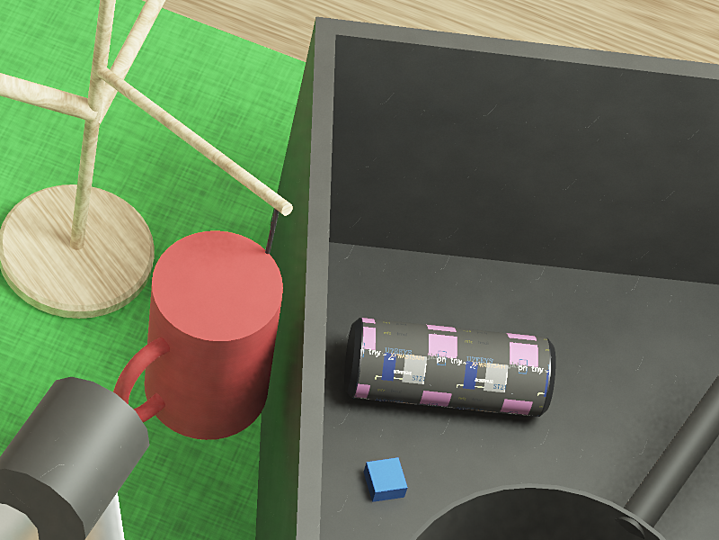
**Question:** Judge whether the can at 449,367 lies more than 80 cm away from the camera.
**Answer:** yes

**Question:** Give me the range from the camera to point 258,307. (in cm)
**Answer:** 161 cm

**Question:** Could you check if the block at 385,480 is closer to the camera than 300 cm?
**Answer:** yes

**Question:** Which one is less deep in the scene, the mug at 208,336 or point 699,333?
**Answer:** the mug at 208,336

**Question:** distance from camera to point 217,427, in cm?
**Answer:** 168 cm

